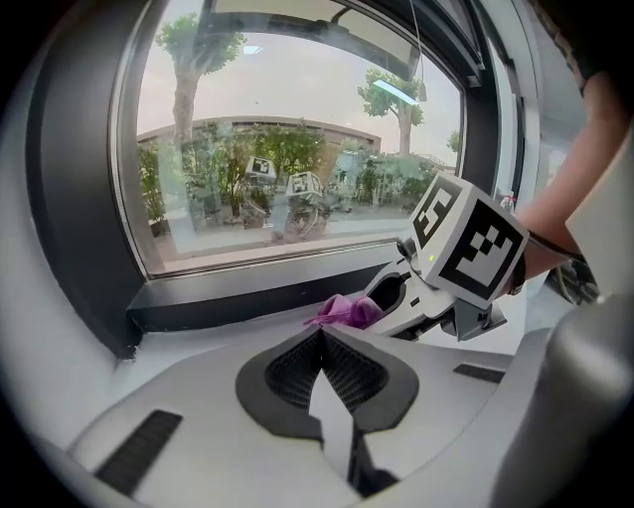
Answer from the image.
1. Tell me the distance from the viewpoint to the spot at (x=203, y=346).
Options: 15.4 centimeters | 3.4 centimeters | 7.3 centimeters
15.4 centimeters
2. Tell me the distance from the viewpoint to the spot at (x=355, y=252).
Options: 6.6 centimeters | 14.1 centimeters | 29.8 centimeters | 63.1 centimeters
29.8 centimeters
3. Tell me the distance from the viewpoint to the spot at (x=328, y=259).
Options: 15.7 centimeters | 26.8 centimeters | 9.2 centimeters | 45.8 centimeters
26.8 centimeters
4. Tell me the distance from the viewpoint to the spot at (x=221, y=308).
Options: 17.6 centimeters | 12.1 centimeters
17.6 centimeters
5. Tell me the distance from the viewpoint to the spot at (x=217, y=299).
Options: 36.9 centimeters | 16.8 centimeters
16.8 centimeters
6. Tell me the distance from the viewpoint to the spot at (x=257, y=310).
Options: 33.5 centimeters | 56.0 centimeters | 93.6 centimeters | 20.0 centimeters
20.0 centimeters
